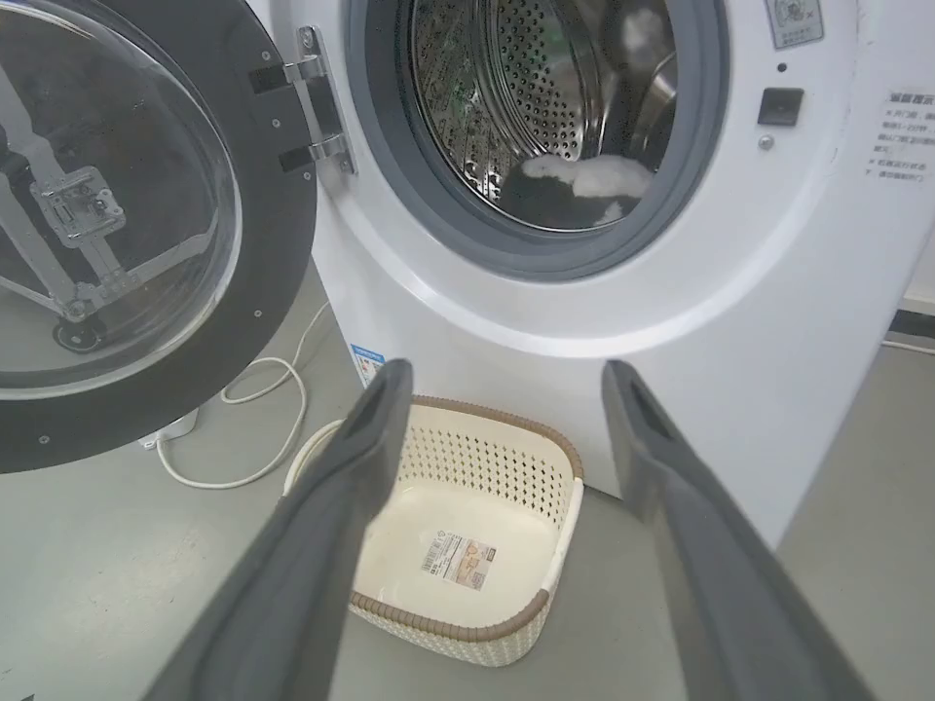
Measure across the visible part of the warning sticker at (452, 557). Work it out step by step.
Real span ≈ 7.8 cm
Opposite edges: (428, 549), (487, 569)
Apparent span = √((487 − 428)² + (569 − 549)²) = 62 px
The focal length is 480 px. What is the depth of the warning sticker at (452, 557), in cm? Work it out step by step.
Depth = focal length × real span / apparent span = 480 × 7.8 / 62 = 60.4 cm
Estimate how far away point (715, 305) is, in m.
0.38
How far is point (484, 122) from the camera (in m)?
0.61
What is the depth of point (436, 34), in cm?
51.1
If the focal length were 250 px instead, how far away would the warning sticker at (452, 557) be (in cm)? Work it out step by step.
Depth = focal length × real span / apparent span = 250 × 7.8 / 62 = 31.5 cm
